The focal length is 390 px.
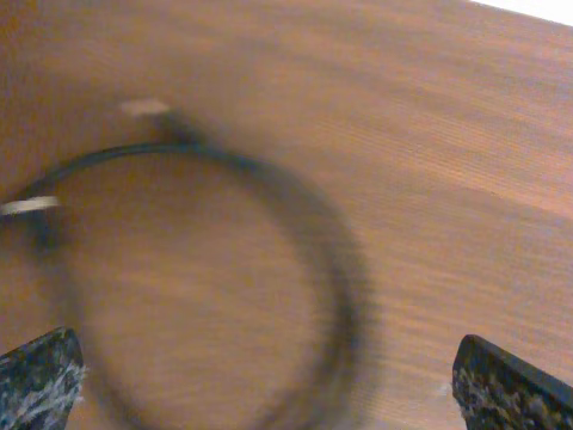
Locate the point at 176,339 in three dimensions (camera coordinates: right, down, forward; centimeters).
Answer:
(-5.5, 6.2, 19.0)

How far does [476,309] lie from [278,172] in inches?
5.09

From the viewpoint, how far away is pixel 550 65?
264 millimetres

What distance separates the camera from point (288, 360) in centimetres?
19.0

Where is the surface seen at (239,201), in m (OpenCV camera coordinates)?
(-0.027, -0.008, 0.217)

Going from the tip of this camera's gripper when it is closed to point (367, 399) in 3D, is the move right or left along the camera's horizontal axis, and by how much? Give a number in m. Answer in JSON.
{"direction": "right", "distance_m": 0.042}

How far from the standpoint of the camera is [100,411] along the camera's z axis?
0.18 meters

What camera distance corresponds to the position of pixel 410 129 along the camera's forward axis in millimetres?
240

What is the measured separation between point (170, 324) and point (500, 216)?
0.626 feet

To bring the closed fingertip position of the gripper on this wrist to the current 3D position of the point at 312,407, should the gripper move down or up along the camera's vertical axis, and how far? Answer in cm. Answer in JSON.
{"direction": "down", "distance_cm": 5.8}

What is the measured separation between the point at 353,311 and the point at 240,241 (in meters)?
0.07

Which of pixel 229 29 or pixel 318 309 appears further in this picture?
pixel 229 29

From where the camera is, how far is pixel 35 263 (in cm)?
19.8

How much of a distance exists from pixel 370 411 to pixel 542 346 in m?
0.10

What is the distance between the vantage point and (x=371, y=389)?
0.19m

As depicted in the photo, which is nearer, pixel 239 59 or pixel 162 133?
pixel 162 133

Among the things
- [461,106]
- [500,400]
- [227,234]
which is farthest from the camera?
[461,106]

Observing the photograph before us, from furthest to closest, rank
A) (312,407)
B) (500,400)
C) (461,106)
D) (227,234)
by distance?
1. (461,106)
2. (227,234)
3. (312,407)
4. (500,400)

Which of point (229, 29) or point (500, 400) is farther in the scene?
point (229, 29)

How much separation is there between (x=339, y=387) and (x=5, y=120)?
0.24m

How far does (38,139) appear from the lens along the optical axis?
22.3 cm

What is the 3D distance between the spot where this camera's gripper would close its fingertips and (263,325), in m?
0.10

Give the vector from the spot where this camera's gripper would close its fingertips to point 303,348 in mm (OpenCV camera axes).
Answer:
(12, 32, 98)

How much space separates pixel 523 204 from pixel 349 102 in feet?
0.39

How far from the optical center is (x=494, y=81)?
256 mm

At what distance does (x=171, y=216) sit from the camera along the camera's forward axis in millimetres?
212

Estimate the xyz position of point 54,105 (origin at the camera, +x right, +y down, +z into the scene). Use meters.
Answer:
(-0.142, -0.067, 0.231)
